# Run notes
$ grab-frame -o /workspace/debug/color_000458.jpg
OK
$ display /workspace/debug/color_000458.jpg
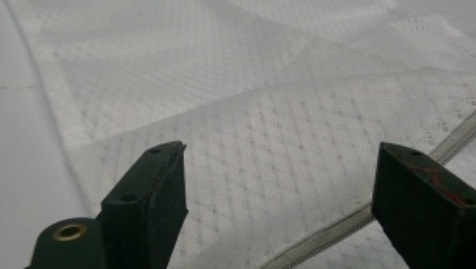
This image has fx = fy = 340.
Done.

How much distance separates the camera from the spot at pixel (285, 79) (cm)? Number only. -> 20.7
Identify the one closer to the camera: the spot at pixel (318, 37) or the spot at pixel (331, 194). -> spot at pixel (331, 194)
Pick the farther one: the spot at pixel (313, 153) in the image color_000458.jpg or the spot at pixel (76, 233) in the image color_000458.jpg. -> spot at pixel (313, 153) in the image color_000458.jpg
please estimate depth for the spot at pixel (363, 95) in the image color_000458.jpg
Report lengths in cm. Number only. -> 18.0
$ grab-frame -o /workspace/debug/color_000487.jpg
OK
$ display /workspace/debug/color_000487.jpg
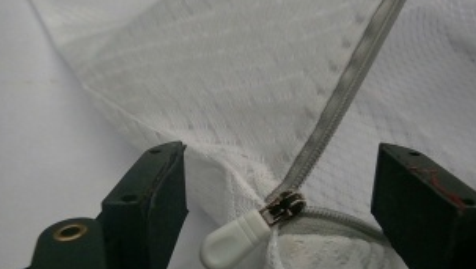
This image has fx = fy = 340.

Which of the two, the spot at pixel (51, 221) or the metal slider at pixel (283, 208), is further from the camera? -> spot at pixel (51, 221)
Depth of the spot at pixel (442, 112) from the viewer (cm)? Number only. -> 18.5
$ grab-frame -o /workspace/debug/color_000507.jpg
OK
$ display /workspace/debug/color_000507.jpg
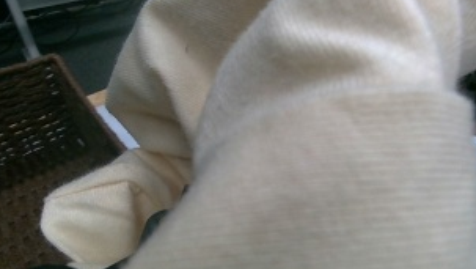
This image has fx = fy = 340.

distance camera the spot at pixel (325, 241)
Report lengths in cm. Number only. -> 5.5
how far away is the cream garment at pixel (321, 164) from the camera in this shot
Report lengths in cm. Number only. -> 5.8
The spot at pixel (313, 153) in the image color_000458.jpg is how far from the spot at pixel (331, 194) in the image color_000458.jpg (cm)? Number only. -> 2.4
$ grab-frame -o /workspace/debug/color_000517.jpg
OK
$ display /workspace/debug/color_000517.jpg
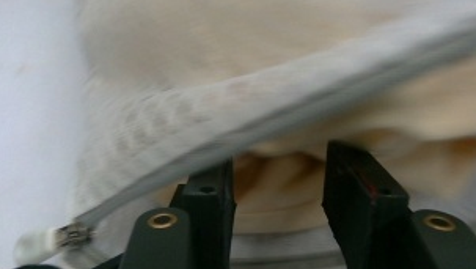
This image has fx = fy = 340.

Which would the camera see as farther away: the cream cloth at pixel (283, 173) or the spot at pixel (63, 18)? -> spot at pixel (63, 18)
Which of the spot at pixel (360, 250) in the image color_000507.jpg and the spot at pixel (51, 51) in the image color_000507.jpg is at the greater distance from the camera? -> spot at pixel (51, 51) in the image color_000507.jpg
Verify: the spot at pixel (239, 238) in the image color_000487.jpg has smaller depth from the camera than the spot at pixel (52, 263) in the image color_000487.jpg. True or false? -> false
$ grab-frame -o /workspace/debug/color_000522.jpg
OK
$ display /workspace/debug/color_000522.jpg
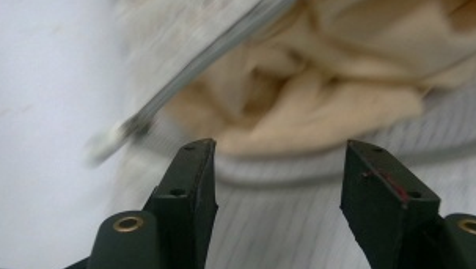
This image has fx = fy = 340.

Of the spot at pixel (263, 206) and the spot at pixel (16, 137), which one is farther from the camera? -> spot at pixel (16, 137)
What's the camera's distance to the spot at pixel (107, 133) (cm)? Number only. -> 18.2
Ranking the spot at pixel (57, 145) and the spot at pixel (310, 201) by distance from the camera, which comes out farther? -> spot at pixel (57, 145)
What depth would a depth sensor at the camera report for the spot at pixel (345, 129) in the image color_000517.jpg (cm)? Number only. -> 9.1
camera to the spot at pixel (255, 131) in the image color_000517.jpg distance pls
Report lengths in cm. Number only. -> 7.8
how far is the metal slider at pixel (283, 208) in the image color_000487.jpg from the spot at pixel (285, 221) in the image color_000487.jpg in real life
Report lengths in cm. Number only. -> 0.3
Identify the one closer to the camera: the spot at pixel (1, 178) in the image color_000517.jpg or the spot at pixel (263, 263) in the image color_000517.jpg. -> spot at pixel (263, 263) in the image color_000517.jpg
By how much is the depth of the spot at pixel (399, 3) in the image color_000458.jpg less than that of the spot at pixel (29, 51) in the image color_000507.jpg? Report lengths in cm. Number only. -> 123.9
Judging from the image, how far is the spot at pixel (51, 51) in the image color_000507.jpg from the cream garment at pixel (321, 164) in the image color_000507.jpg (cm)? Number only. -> 190.4
